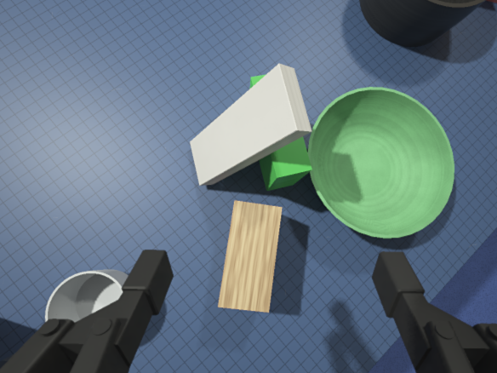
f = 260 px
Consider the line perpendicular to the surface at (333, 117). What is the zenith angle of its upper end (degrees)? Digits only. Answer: 56
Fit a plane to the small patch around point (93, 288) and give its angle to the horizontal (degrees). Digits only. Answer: 0
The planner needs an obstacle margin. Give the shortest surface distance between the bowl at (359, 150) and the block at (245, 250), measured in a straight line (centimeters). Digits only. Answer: 4
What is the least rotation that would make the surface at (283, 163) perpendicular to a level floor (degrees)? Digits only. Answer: 90
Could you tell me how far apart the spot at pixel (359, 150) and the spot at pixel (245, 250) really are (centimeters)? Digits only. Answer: 18
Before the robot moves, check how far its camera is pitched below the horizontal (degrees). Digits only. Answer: 81
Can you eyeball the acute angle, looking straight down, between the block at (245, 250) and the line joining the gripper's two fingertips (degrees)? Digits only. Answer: 83
